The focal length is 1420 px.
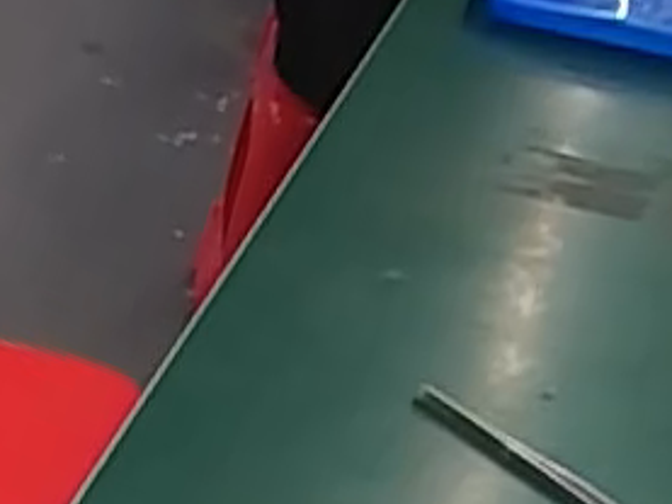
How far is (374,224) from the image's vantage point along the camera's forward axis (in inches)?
31.25

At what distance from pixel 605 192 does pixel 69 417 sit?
410 mm

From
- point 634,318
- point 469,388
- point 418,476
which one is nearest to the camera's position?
point 418,476

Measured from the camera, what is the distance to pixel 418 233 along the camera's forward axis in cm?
79.8

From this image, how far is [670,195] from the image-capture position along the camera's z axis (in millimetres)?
892

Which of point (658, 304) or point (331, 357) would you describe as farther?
point (658, 304)

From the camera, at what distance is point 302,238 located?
0.761m

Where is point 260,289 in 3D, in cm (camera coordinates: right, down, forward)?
(-3.8, 1.9, 72.2)

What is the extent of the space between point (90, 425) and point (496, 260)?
35.7 centimetres

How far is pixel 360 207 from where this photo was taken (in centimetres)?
79.7

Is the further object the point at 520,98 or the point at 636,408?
the point at 520,98

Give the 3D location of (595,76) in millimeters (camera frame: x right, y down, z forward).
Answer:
(190, -129, 1072)

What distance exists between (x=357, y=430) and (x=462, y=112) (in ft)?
1.154

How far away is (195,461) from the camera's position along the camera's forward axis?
1.961ft

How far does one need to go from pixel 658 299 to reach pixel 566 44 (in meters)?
0.333

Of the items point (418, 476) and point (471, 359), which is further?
point (471, 359)

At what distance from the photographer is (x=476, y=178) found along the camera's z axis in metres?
0.857

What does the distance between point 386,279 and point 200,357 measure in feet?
0.452

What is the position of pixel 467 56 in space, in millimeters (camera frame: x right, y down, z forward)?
(93, -140, 1034)

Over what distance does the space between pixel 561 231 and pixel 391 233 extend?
10.7 centimetres

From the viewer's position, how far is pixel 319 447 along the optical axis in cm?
61.6

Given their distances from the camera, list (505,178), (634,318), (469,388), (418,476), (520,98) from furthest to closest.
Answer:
(520,98), (505,178), (634,318), (469,388), (418,476)

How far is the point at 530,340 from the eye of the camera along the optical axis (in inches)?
28.20
